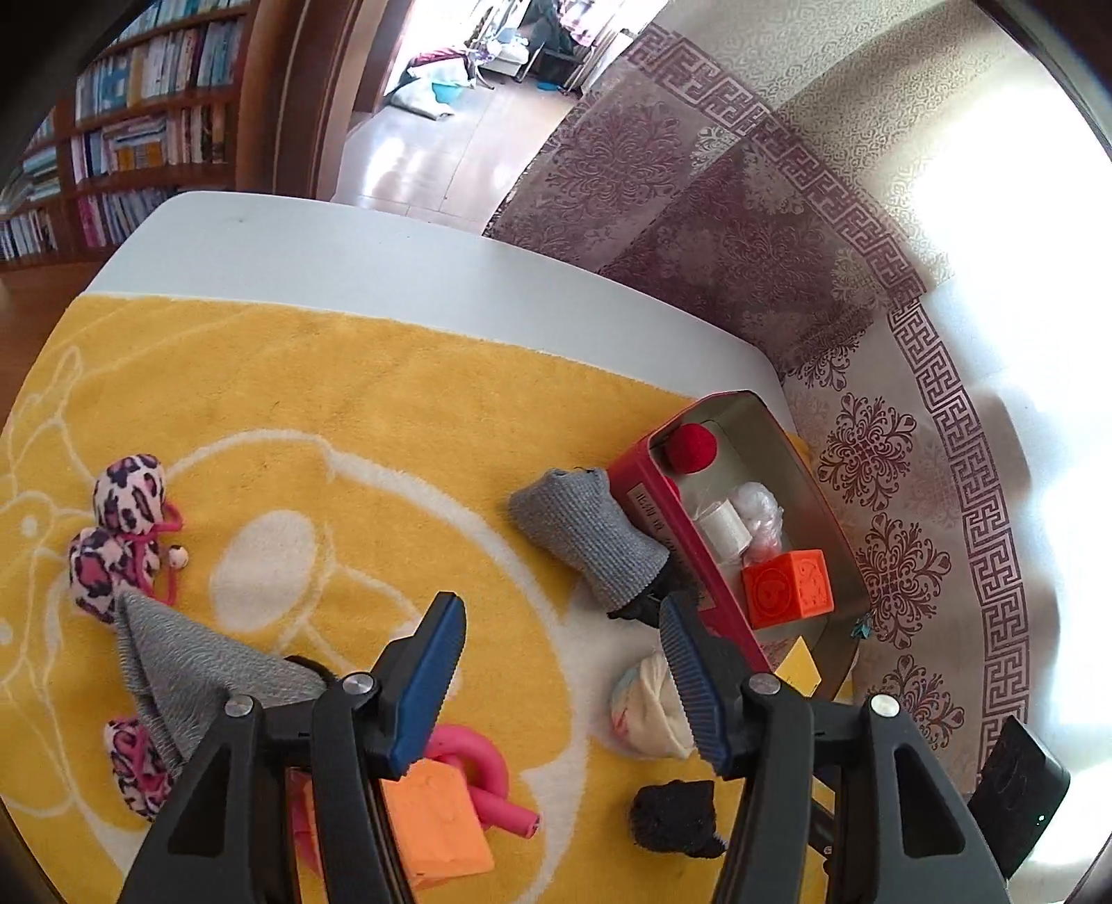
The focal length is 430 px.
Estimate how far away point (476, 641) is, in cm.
22.1
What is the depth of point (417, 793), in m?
0.129
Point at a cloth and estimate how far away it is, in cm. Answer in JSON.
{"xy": [569, 513], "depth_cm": 23.1}
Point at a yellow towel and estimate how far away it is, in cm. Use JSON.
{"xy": [345, 462], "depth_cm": 22.3}
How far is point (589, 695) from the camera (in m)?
0.235
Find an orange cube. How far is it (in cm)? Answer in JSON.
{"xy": [785, 588], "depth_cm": 28.5}
